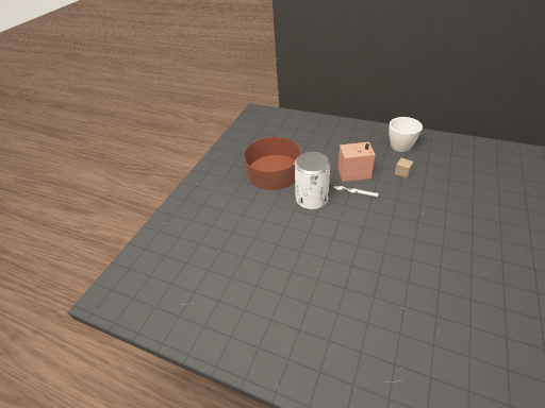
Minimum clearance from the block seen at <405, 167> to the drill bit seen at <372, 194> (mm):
91mm
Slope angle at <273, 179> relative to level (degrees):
89 deg
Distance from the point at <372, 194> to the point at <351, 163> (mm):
86mm
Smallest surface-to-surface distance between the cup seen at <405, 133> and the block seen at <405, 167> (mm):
54mm
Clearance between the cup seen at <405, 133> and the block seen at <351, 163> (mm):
88mm
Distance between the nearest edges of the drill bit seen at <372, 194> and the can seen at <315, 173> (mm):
21mm
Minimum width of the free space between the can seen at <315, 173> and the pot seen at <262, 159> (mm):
30mm
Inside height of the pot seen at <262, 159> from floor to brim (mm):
55mm
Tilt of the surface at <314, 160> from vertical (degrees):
90 deg
